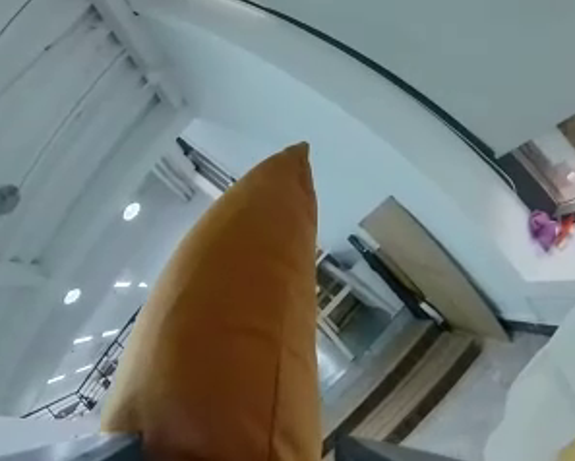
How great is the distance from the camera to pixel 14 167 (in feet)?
4.784

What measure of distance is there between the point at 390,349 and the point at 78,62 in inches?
112.96

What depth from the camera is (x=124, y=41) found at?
1.628 meters

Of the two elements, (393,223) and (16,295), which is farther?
(16,295)

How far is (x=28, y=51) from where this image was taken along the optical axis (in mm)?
1158

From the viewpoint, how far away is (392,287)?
221.6cm

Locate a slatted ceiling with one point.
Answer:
(8, 2)

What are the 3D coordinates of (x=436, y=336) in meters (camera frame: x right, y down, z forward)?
(1.045, 0.677, 1.864)

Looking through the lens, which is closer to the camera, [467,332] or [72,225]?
[467,332]

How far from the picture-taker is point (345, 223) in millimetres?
2296

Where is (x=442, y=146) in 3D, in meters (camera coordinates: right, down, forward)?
(0.617, -0.348, 1.154)

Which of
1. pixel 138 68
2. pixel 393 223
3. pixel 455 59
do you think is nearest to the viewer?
pixel 455 59

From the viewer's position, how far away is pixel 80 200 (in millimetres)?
2177

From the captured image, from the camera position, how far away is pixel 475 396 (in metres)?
1.274

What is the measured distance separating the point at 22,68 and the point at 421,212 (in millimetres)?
2204

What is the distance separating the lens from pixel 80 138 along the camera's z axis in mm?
1865

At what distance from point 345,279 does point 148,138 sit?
203.1 centimetres

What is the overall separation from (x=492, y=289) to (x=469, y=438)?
2.363ft
